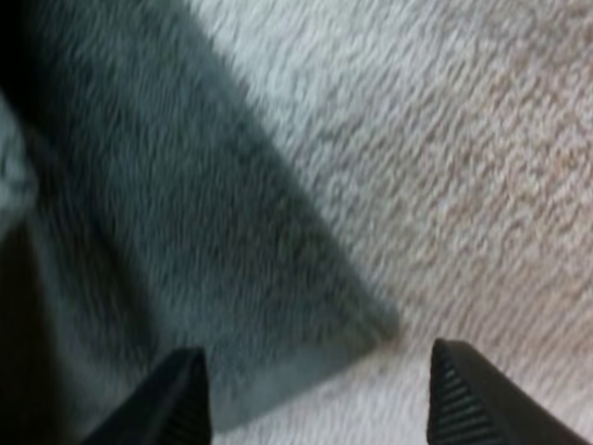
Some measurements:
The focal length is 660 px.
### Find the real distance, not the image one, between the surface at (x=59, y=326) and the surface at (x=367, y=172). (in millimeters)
84 millimeters

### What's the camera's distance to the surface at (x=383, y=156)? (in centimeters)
13.7 centimeters

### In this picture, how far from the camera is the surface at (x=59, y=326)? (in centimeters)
16.2 centimeters

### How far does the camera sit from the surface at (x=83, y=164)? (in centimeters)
15.2 centimeters

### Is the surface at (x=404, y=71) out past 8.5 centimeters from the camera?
yes

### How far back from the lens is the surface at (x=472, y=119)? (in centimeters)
13.3 centimeters

